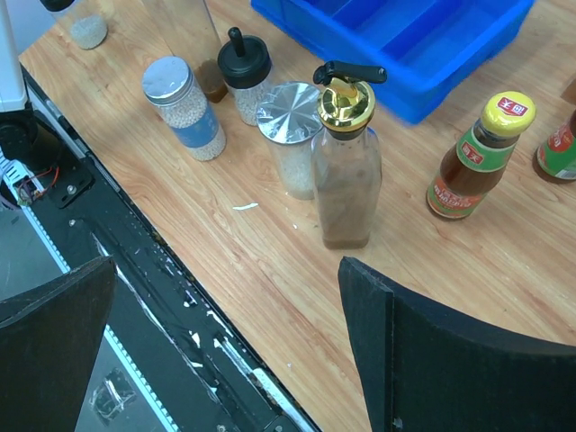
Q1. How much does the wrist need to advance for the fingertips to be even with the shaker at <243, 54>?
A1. Roughly 35.3 centimeters

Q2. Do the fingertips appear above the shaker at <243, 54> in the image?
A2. No

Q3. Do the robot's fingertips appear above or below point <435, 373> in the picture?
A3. Above

